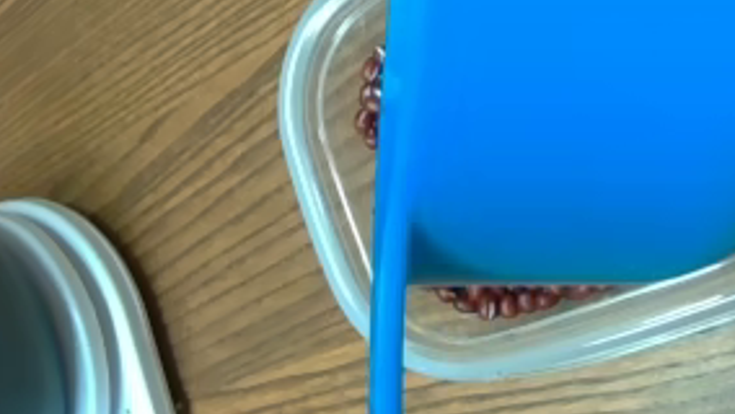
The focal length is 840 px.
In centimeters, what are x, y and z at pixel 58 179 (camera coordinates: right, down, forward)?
(-14.8, -1.3, 40.9)

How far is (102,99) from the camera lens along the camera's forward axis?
38.9 centimetres

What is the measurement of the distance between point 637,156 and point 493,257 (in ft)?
0.063

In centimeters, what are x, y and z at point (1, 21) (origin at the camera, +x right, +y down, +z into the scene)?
(-18.5, -9.4, 42.8)

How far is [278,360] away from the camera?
0.341 m

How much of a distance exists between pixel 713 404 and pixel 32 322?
252 millimetres

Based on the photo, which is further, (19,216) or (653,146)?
(19,216)

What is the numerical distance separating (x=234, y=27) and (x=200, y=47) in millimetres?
20

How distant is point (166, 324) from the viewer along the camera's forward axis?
0.374 m

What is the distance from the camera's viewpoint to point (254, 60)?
13.33 inches

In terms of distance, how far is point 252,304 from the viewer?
0.346 metres

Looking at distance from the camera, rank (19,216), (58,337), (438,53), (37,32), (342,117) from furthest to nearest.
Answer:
1. (37,32)
2. (19,216)
3. (58,337)
4. (342,117)
5. (438,53)

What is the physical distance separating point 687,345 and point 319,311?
13.8 centimetres

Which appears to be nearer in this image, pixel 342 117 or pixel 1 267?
pixel 342 117

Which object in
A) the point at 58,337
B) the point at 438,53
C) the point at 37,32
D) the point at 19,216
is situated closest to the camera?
the point at 438,53

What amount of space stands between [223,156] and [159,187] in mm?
41

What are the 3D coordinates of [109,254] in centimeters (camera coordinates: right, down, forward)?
(-11.2, 2.1, 37.0)

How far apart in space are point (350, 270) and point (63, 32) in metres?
0.243

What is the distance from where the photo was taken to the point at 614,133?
82 millimetres

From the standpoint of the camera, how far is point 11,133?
0.427m

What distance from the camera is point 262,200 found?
0.340m

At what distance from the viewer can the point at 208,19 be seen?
1.150 ft

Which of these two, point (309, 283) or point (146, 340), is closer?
point (309, 283)
